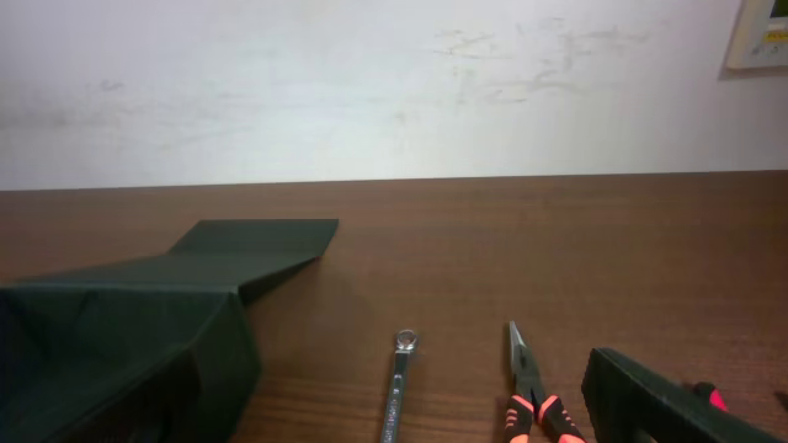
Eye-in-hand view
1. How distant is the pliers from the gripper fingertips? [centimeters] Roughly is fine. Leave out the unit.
20
